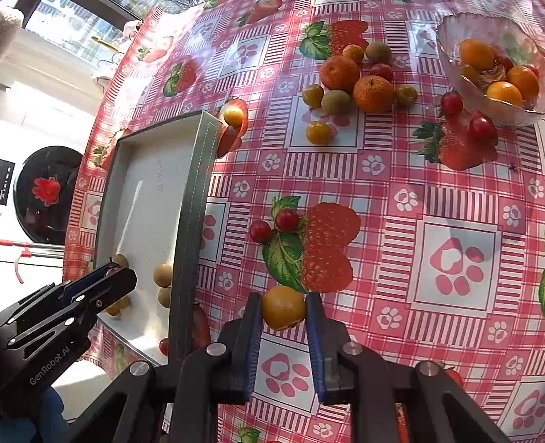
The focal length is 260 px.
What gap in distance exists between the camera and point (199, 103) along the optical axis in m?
0.322

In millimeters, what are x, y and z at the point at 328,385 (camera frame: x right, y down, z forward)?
(16, 47, 61)

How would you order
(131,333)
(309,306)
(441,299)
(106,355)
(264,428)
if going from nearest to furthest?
(309,306) → (441,299) → (264,428) → (131,333) → (106,355)

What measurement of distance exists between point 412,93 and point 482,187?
0.328ft

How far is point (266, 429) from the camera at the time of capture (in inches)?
7.87

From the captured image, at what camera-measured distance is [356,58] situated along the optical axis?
8.42 inches

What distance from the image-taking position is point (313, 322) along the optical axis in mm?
92

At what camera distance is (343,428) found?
16.9cm

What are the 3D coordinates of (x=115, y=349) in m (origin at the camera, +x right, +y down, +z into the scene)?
(-0.271, 0.212, 0.333)

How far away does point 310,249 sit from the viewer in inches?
8.50

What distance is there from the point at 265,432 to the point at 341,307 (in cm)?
16.5

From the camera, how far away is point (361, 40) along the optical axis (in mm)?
227

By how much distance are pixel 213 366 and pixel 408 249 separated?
0.168 metres

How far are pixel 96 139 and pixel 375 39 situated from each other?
1.546ft

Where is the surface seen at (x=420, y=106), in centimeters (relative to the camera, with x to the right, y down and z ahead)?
(13.4, -10.8, 18.8)

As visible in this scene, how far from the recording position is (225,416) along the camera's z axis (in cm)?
22.4

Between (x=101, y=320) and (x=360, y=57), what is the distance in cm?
49.0

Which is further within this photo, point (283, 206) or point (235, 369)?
point (283, 206)

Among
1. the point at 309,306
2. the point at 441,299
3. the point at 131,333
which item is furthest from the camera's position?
the point at 131,333

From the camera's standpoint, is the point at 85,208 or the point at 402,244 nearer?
the point at 402,244

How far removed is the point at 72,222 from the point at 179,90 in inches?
11.46

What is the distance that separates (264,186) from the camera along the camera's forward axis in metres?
0.248

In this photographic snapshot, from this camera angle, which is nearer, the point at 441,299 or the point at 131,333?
the point at 441,299
